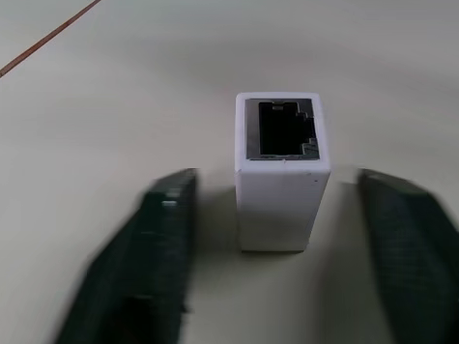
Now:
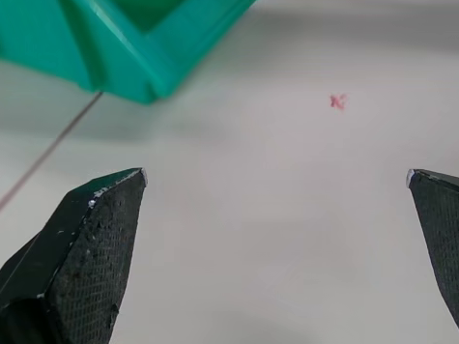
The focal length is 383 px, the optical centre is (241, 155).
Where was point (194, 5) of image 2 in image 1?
out of view
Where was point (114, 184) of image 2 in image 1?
on the gripper
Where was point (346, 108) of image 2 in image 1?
out of view
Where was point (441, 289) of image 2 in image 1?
on the gripper
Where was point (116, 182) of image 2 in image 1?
on the gripper
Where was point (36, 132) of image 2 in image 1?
out of view
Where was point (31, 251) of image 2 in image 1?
on the gripper
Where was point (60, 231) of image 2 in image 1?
on the gripper
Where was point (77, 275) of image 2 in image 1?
on the gripper
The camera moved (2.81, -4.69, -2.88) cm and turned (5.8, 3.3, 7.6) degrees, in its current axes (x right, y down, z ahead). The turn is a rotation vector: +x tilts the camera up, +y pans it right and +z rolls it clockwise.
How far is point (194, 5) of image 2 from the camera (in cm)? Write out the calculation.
In image 1: out of view, so can't triangulate
Estimated depth ~ 21.1 cm
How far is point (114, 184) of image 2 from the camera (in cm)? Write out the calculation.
In image 1: it moves with the camera, so can't triangulate
Estimated depth ~ 8.3 cm
